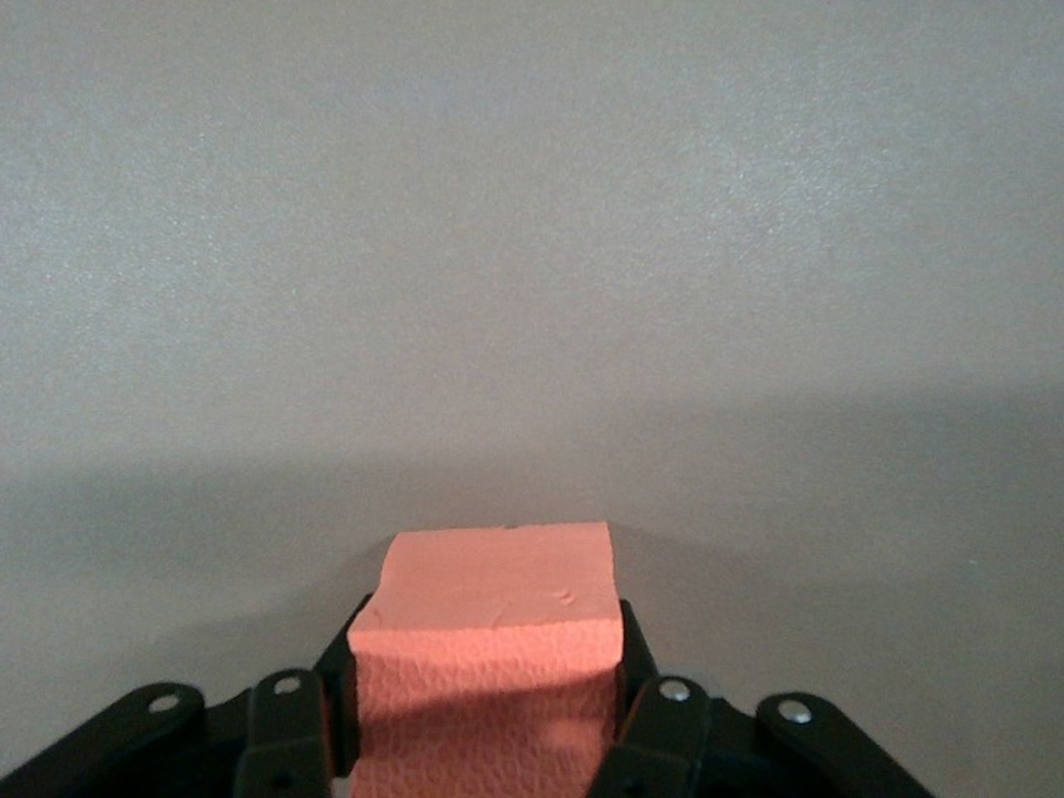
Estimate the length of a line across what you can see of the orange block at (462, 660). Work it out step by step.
Actual size ≈ 5.1 cm
Opposite edges: (356, 660), (619, 660)
Size in pixels = 619 − 356 = 263 px
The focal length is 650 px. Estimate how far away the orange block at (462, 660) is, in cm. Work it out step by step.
Depth = focal length × actual size ÷ size in pixels = 650 × 5.1 ÷ 263 = 12.6 cm
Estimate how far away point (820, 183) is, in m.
0.174
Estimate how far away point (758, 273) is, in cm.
17.6
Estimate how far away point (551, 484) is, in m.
0.181
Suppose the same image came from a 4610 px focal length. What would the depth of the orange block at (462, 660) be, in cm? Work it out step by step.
Depth = focal length × actual size ÷ size in pixels = 4610 × 5.1 ÷ 263 = 89.4 cm
